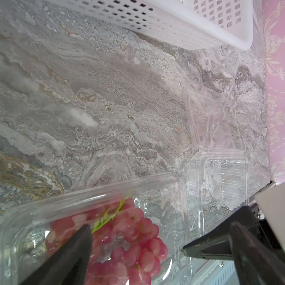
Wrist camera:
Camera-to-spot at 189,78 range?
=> 308 millimetres
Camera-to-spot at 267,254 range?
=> 63 millimetres
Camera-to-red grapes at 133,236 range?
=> 189 millimetres
